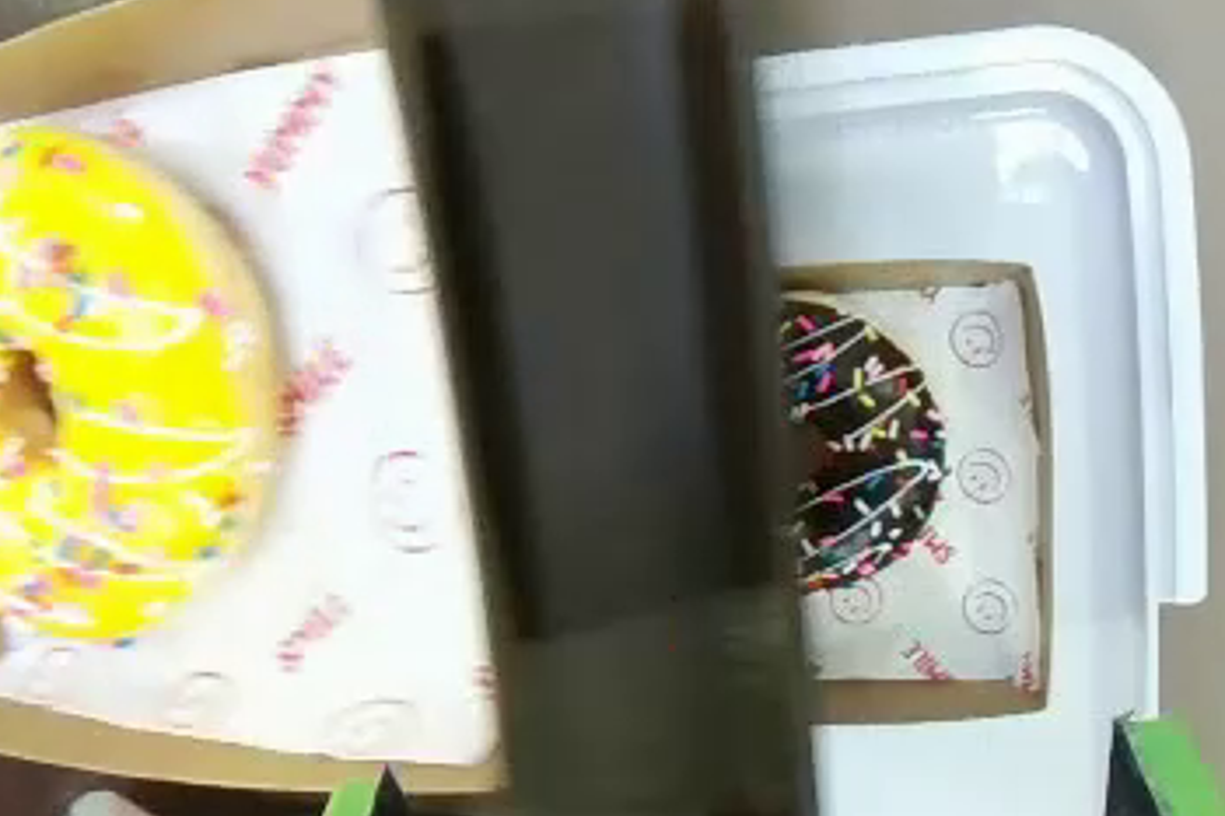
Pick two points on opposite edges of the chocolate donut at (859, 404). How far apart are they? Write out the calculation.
Real size: about 7.8 cm
Opposite edges: (855, 318), (878, 573)
Apparent size = sqrt((878 - 855)^2 + (573 - 318)^2) = 256 px
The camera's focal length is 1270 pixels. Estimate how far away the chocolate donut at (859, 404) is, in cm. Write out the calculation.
Distance from the camera = focal length * real size / apparent size = 1270 * 7.8 / 256 = 38.7 cm
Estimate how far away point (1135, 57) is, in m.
0.371
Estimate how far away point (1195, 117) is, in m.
0.371
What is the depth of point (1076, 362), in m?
0.383
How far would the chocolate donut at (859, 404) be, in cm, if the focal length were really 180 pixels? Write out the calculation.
Distance from the camera = focal length * real size / apparent size = 180 * 7.8 / 256 = 5.5 cm
